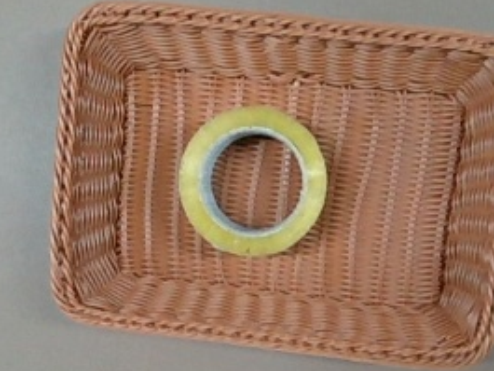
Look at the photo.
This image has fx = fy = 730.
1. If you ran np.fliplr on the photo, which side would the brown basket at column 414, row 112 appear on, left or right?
Left
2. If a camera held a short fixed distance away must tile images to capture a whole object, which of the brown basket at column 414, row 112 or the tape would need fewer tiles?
The tape
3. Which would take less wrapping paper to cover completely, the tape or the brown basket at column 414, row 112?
The tape
